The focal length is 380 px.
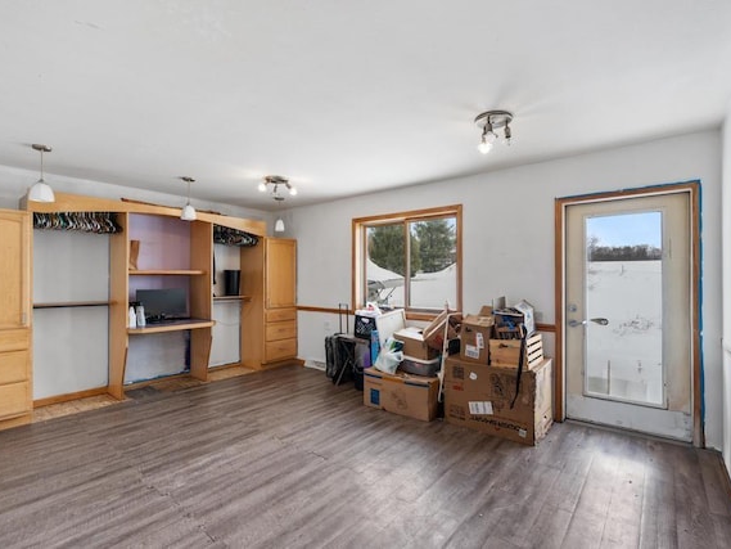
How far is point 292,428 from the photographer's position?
345cm

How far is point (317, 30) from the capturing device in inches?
70.2

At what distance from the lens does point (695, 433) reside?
294cm

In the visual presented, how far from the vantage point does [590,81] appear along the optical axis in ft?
7.21

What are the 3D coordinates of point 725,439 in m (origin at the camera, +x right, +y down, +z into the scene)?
(2.63, 1.20, 2.69)

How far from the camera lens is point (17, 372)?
355 centimetres

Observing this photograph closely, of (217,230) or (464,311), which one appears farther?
(217,230)

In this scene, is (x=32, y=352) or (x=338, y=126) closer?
(x=338, y=126)

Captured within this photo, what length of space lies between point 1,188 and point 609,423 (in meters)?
6.31

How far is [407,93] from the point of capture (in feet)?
7.73

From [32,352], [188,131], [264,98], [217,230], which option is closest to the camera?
[264,98]

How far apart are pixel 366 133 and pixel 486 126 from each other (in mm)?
912

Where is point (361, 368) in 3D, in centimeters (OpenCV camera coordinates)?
(-4, 118, 476)

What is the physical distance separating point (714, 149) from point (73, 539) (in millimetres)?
4932

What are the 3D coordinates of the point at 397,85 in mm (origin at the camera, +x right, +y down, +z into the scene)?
(194, -1133, 2265)

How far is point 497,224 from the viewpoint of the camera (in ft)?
13.0

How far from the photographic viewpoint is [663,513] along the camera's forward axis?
7.14ft

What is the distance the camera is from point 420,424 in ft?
11.5

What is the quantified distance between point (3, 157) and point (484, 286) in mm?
4861

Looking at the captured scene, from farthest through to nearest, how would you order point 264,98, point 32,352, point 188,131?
point 32,352 → point 188,131 → point 264,98

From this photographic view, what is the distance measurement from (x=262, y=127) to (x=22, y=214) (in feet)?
8.33

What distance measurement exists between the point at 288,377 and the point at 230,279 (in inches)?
65.3

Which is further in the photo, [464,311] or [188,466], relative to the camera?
[464,311]
